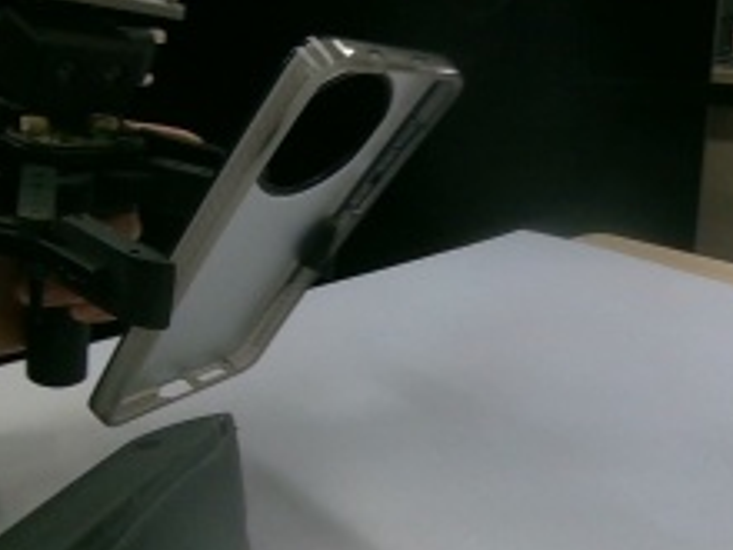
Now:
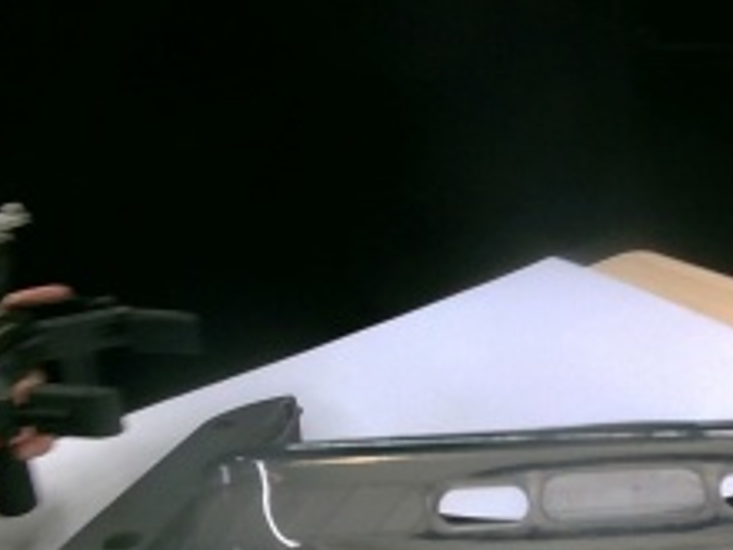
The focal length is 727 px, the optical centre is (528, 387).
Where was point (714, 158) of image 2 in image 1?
[640, 186]
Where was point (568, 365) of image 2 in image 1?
[562, 303]
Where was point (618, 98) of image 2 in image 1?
[549, 127]
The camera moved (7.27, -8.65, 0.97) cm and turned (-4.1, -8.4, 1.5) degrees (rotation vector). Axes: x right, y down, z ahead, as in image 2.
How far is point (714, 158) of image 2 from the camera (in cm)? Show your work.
Same point in image 1: (640, 186)
Lens distortion: small
Corrected for the turn = (640, 186) rotated by (4.1, 8.4, -1.5) degrees = (750, 116)
Disparity in y = 116 − 158 = -42 px
Pixels from centre = 116 − 387 = -271 px
Depth = (focal length × move down − pixels from centre × move ahead) / disparity = (727 × (-8.65) − (-271) × 0.97) / (-42) = (-6288.55 − (-262.87)) / (-42) = -6025.68 / (-42) = 143.5 cm
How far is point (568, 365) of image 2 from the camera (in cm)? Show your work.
Same point in image 1: (562, 303)
Lens distortion: small
Corrected for the turn = (562, 303) rotated by (4.1, 8.4, -1.5) degrees = (668, 245)
Disparity in y = 245 − 365 = -120 px
Pixels from centre = 245 − 387 = -142 px
Depth = (focal length × move down − pixels from centre × move ahead) / disparity = (727 × (-8.65) − (-142) × 0.97) / (-120) = (-6288.55 − (-137.74)) / (-120) = -6150.81 / (-120) = 51.3 cm
